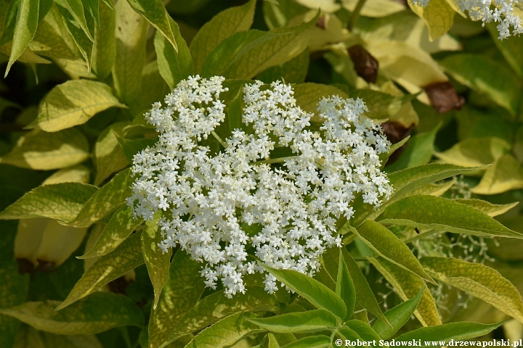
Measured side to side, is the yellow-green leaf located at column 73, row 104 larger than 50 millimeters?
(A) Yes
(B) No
(B) No
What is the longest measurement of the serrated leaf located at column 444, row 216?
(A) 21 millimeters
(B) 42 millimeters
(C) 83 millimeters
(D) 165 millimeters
(C) 83 millimeters
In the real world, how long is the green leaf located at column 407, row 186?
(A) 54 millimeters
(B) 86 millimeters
(B) 86 millimeters
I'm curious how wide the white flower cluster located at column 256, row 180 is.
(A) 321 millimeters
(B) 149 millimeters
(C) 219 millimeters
(B) 149 millimeters
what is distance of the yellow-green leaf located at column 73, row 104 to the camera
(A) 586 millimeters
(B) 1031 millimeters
(A) 586 millimeters
